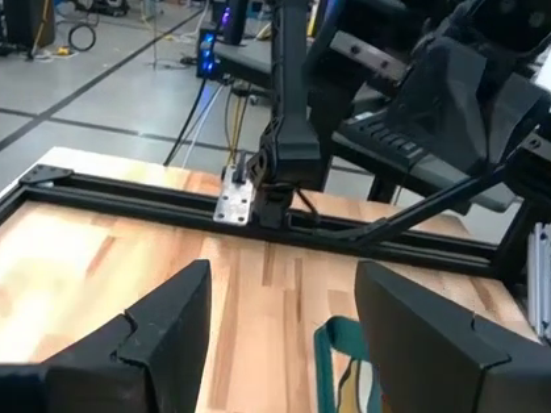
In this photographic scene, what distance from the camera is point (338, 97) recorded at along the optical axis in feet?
0.905

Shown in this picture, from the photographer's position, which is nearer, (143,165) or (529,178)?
(529,178)

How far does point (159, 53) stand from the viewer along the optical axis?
16.465 feet

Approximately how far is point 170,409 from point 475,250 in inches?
27.80

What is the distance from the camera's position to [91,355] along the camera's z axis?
59 mm

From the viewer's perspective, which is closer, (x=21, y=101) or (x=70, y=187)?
(x=70, y=187)

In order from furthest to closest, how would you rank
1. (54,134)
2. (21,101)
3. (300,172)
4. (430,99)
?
1. (21,101)
2. (54,134)
3. (300,172)
4. (430,99)

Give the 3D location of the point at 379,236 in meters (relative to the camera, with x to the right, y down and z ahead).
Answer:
(0.150, 0.043, 0.634)

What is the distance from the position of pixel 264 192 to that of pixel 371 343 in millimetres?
517

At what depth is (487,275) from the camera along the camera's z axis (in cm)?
66.2

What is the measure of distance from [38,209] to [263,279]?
1.126 ft

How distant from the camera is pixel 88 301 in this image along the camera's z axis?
471 millimetres

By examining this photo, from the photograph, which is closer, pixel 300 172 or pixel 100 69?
pixel 300 172

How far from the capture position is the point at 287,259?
0.611 m

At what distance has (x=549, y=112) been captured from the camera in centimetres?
25.1

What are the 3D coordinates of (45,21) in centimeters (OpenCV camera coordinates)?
(-243.3, -195.5, 430.5)

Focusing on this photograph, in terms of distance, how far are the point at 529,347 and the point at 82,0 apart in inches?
255.17

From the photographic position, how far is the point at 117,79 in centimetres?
399.0

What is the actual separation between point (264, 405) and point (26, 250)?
35.3 centimetres

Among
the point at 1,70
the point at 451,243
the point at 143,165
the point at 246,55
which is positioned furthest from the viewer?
the point at 1,70

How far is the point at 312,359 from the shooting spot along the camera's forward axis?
46.6 cm

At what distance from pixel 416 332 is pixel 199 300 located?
0.042 meters

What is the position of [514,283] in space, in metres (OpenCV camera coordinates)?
(0.350, 0.113, 0.646)
